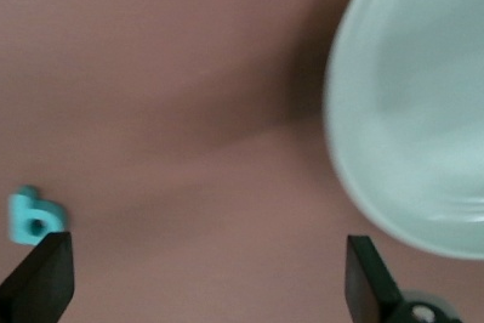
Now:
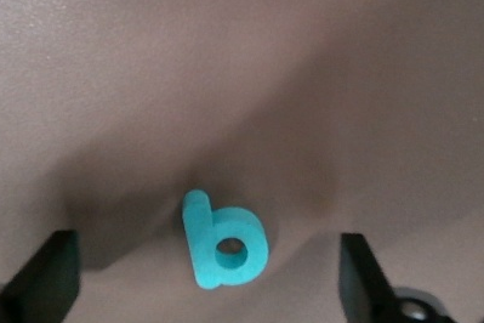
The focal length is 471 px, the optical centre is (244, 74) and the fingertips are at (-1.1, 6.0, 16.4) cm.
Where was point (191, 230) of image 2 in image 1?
[15, 209]
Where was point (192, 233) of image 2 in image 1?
[15, 212]
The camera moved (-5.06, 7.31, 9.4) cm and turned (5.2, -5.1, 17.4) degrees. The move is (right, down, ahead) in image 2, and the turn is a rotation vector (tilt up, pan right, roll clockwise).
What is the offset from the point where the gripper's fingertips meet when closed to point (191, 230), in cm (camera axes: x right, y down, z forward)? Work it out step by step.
Same point in image 1: (15, 209)
Lens distortion: small
With the camera's turn undone = (15, 209) rotated by (-5.2, 5.1, -17.4) degrees = (113, 308)
Parallax in x = 113 - 191 = -78 px
Pixels from centre = 113 - 244 = -131 px
Depth = (focal length · move right - pixels from centre · move ahead) / parallax = (471 · (-5.06) - (-131) · 9.4) / (-78) = (-2383.26 - (-1231.4)) / (-78) = -1151.86 / (-78) = 14.8 cm
Right of the camera = (x - centre x) · depth / focal length = (191 - 244) · 14.8 / 471 = -1.7 cm
Down from the camera = (y - centre y) · depth / focal length = (230 - 74) · 14.8 / 471 = 4.9 cm
From the fingertips = (right, down, depth) - fingertips = (-1.7, 4.9, 14.8) - (-1.1, 6.0, 16.4) = (-0.6, -1.1, -1.6) cm
Between the fingers? maybe
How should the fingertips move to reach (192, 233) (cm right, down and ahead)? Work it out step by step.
Same point in image 1: (15, 212)
Lens distortion: small
With the camera's turn undone = (15, 212) rotated by (-5.2, 5.1, -17.4) degrees = (114, 311)
Parallax in x = 114 - 192 = -78 px
Pixels from centre = 114 - 244 = -130 px
Depth = (focal length · move right - pixels from centre · move ahead) / parallax = (471 · (-5.06) - (-130) · 9.4) / (-78) = (-2383.26 - (-1222)) / (-78) = -1161.26 / (-78) = 14.9 cm
Right of the camera = (x - centre x) · depth / focal length = (192 - 244) · 14.9 / 471 = -1.6 cm
Down from the camera = (y - centre y) · depth / focal length = (233 - 74) · 14.9 / 471 = 5.0 cm
From the fingertips = (right, down, depth) - fingertips = (-1.6, 5.0, 14.9) - (-1.1, 6.0, 16.4) = (-0.5, -1.0, -1.5) cm
Between the fingers? maybe
